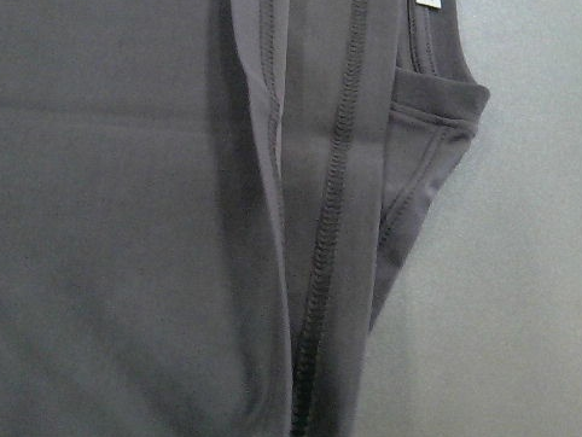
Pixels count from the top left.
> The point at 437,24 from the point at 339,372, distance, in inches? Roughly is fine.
6 inches
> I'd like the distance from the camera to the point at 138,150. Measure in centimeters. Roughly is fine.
21 centimeters
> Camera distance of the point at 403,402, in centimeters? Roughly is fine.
19 centimeters
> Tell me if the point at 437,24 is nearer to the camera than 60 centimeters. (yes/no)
Yes
